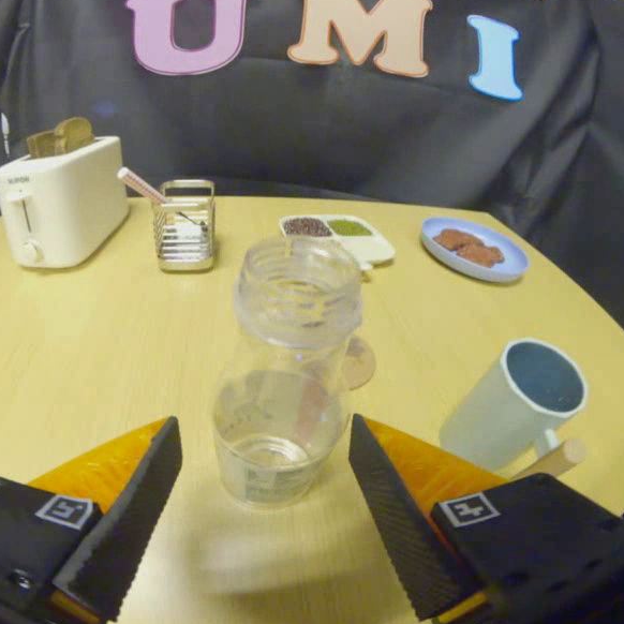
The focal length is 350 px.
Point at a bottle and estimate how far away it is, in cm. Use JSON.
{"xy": [280, 418], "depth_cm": 12.0}
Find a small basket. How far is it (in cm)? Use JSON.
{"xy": [184, 218], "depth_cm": 37.3}
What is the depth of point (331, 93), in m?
0.643
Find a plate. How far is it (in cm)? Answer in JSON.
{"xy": [513, 266], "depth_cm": 47.6}
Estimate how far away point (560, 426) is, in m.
0.148
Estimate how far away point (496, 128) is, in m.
0.683
